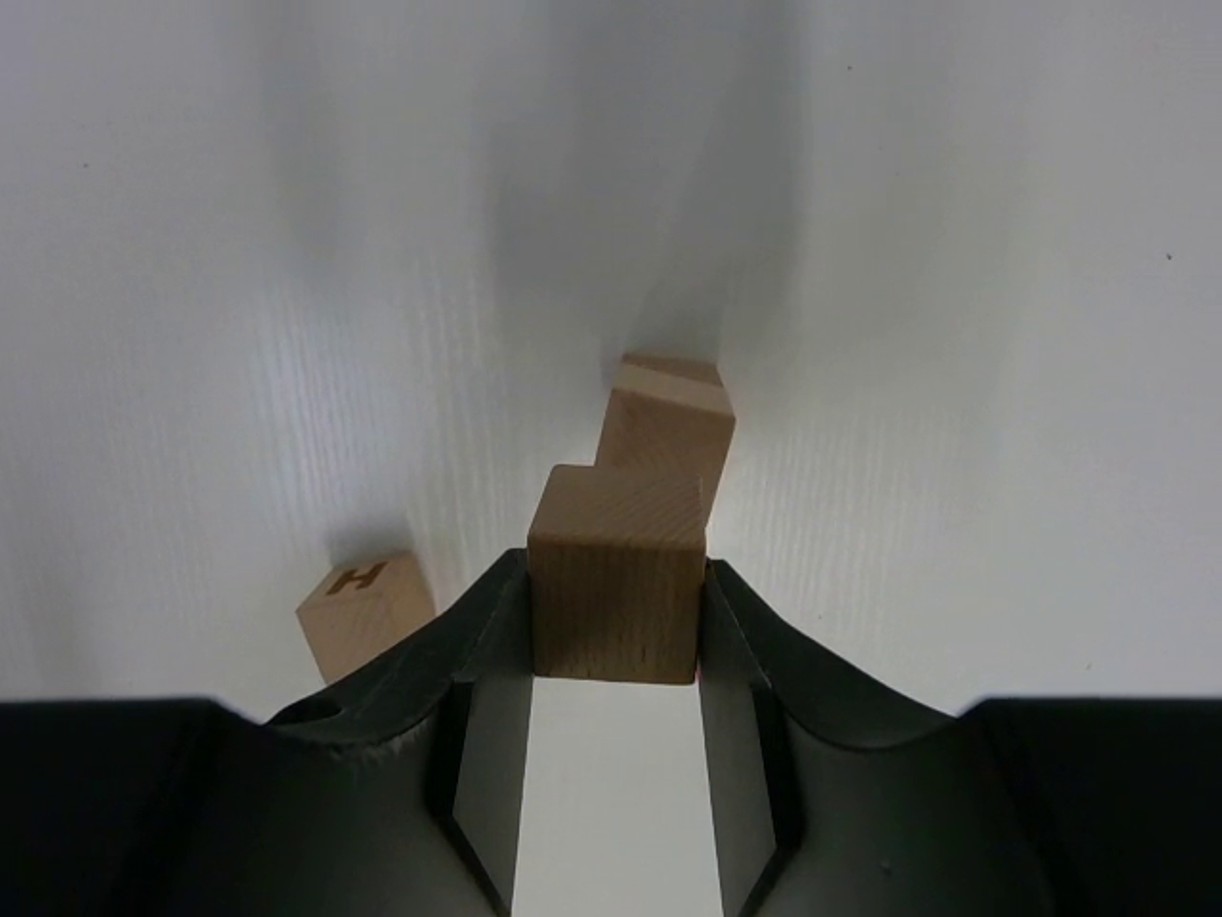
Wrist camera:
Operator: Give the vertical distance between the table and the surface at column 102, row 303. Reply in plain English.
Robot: Relative to the table, the height of the surface at column 102, row 303 is 0.000 m.
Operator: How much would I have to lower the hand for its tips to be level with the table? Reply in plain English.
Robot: The fingertips are 0.093 m off the table.
